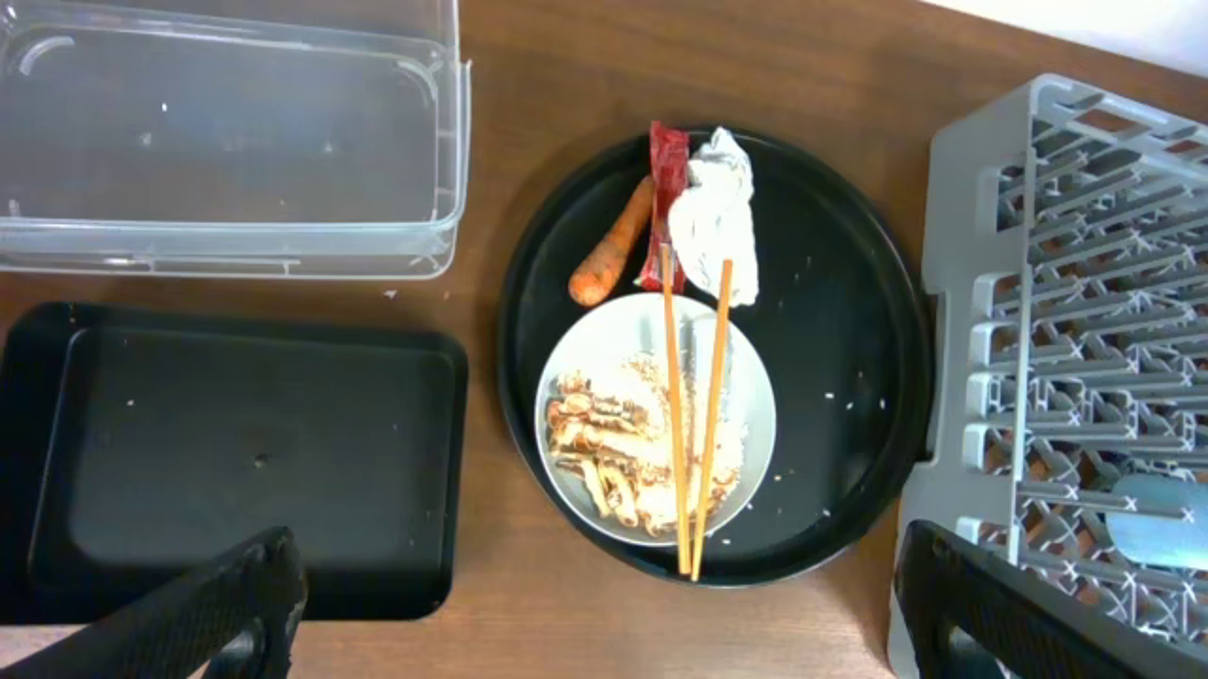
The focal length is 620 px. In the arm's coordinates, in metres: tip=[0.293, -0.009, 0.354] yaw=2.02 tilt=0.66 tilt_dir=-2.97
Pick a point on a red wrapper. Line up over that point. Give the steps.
Red wrapper: at (663, 189)
Where the gripper would land: (497, 471)
Offset right in the image ~ 0.116 m
Offset up in the image ~ 0.216 m
Image right, in the arm's axes = (cos(yaw), sin(yaw)) = (cos(2.02), sin(2.02)) = (-0.434, 0.901)
Image up, in the arm's axes = (-sin(yaw), cos(yaw)) = (-0.901, -0.434)
Move = offset right * image right + offset up * image up = 0.116 * (-0.434, 0.901) + 0.216 * (-0.901, -0.434) = (-0.245, 0.011) m
Goal = tip + move = (0.293, -0.009) + (-0.245, 0.011) = (0.048, 0.002) m
Distance to move = sqrt((-0.245)**2 + 0.011**2) = 0.245 m
Already lined up (within 0.02 m)? 0.245 >= 0.02, so no
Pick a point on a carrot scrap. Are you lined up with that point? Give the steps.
Carrot scrap: at (614, 246)
Where the gripper would land: (497, 471)
Offset right in the image ~ 0.079 m
Offset up in the image ~ 0.168 m
Image right, in the arm's axes = (cos(yaw), sin(yaw)) = (cos(2.02), sin(2.02)) = (-0.434, 0.901)
Image up, in the arm's axes = (-sin(yaw), cos(yaw)) = (-0.901, -0.434)
Move = offset right * image right + offset up * image up = 0.079 * (-0.434, 0.901) + 0.168 * (-0.901, -0.434) = (-0.186, -0.002) m
Goal = tip + move = (0.293, -0.009) + (-0.186, -0.002) = (0.107, -0.011) m
Distance to move = sqrt((-0.186)**2 + (-0.002)**2) = 0.186 m
Lined up (within 0.02 m)? 0.186 >= 0.02, so no
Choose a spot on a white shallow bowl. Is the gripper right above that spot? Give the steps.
White shallow bowl: at (752, 368)
Where the gripper would land: (497, 471)
Offset right in the image ~ 0.193 m
Offset up in the image ~ 0.081 m
Image right, in the arm's axes = (cos(yaw), sin(yaw)) = (cos(2.02), sin(2.02)) = (-0.434, 0.901)
Image up, in the arm's axes = (-sin(yaw), cos(yaw)) = (-0.901, -0.434)
Move = offset right * image right + offset up * image up = 0.193 * (-0.434, 0.901) + 0.081 * (-0.901, -0.434) = (-0.157, 0.139) m
Goal = tip + move = (0.293, -0.009) + (-0.157, 0.139) = (0.136, 0.130) m
Distance to move = sqrt((-0.157)**2 + 0.139**2) = 0.210 m
Lined up (within 0.02 m)? 0.210 >= 0.02, so no
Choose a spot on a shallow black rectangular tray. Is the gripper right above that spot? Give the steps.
Shallow black rectangular tray: at (227, 453)
Where the gripper would land: (497, 471)
Offset right in the image ~ -0.181 m
Offset up in the image ~ 0.011 m
Image right, in the arm's axes = (cos(yaw), sin(yaw)) = (cos(2.02), sin(2.02)) = (-0.434, 0.901)
Image up, in the arm's axes = (-sin(yaw), cos(yaw)) = (-0.901, -0.434)
Move = offset right * image right + offset up * image up = -0.181 * (-0.434, 0.901) + 0.011 * (-0.901, -0.434) = (0.069, -0.168) m
Goal = tip + move = (0.293, -0.009) + (0.069, -0.168) = (0.362, -0.177) m
Distance to move = sqrt(0.069**2 + (-0.168)**2) = 0.182 m
Lined up (within 0.02 m)? 0.182 >= 0.02, so no
